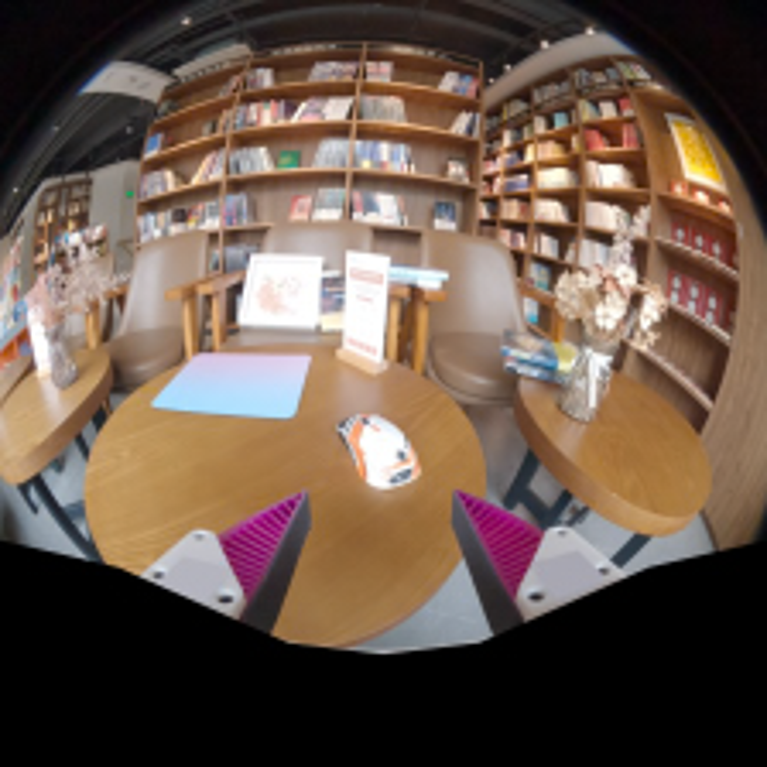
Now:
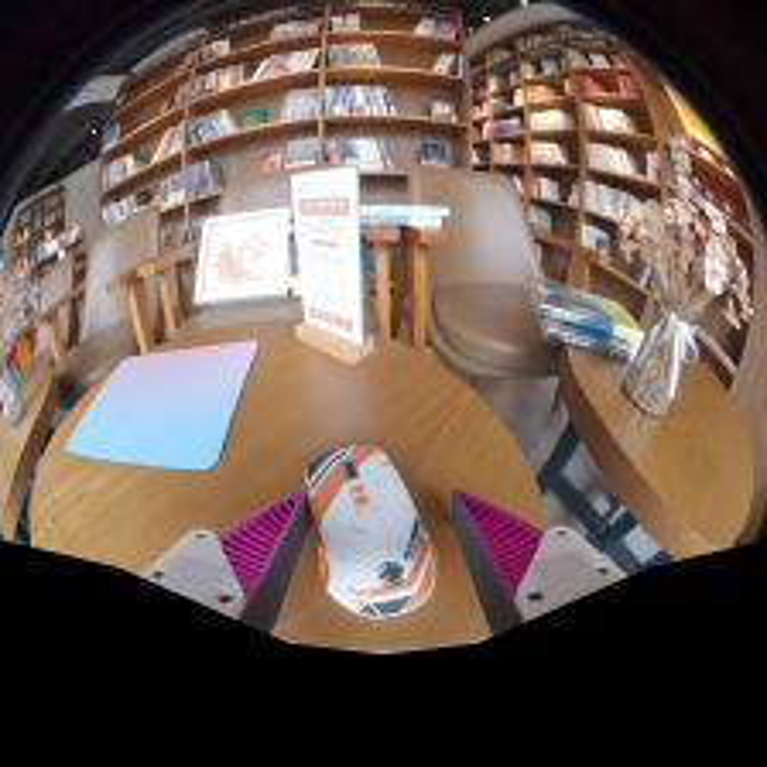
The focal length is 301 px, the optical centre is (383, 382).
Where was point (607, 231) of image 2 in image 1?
hidden
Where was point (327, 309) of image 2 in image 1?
[360, 340]
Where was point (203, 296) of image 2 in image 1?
[245, 319]
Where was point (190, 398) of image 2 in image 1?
[267, 383]
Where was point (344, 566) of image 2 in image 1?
[374, 446]
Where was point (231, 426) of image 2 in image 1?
[299, 399]
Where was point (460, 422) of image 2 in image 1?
[436, 409]
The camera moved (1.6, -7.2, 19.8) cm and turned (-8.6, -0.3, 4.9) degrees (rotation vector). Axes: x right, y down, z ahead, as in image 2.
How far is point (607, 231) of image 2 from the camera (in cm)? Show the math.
Match in image 1: hidden, so can't triangulate
Depth ≈ 151.0 cm
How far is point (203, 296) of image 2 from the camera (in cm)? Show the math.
Match in image 1: (245, 319)
Lens distortion: too large to triangulate
Depth ≈ 72.8 cm
